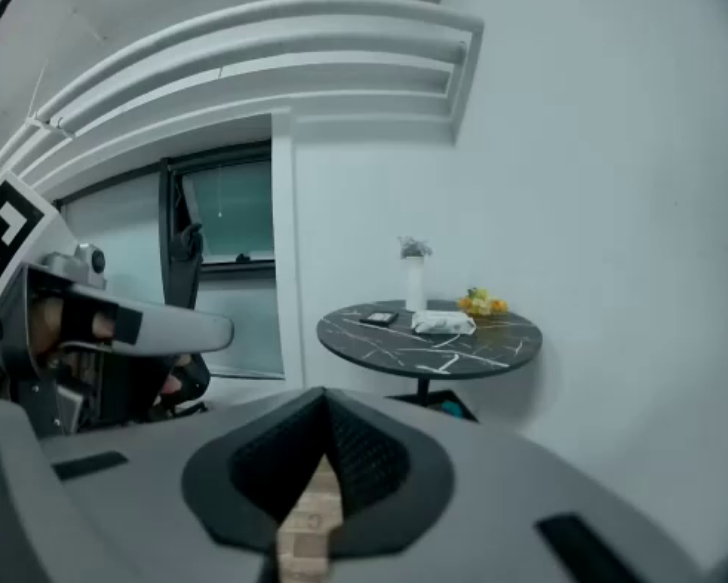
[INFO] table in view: YES
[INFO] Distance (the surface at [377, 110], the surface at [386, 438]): 147.8 centimeters
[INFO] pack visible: YES
